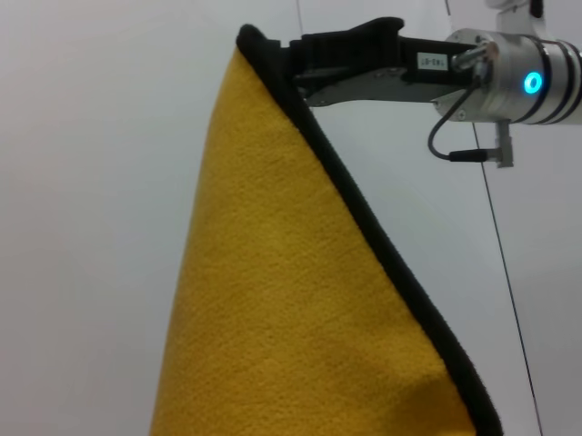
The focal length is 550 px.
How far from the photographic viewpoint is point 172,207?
20.90 inches

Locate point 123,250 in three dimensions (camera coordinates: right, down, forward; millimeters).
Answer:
(-143, 27, 493)

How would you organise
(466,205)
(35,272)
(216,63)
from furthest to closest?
(466,205)
(216,63)
(35,272)

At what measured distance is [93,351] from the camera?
1.506 ft

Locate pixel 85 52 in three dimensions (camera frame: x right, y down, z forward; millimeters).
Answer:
(-184, -157, 519)

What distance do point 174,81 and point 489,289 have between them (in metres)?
0.530

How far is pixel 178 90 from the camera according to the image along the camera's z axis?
571 millimetres

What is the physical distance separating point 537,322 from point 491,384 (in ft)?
0.393

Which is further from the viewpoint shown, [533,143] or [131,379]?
[533,143]

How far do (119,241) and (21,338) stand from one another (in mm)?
111

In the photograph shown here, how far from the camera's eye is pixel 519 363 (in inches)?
31.31

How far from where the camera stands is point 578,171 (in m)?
0.784

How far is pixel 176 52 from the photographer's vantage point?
583 millimetres

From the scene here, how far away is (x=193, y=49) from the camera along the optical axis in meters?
0.598

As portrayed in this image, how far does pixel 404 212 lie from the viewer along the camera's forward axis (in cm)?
74.2

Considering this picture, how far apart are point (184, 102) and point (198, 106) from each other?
0.055ft

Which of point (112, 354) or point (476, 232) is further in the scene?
point (476, 232)

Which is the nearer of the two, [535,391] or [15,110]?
[15,110]

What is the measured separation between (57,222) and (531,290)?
64.8cm

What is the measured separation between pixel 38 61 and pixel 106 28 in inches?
3.14

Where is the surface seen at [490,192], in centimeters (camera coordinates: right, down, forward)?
(32.3, -4.5, 87.6)

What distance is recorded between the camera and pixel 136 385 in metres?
0.471

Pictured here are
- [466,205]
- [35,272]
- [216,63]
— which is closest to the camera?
[35,272]
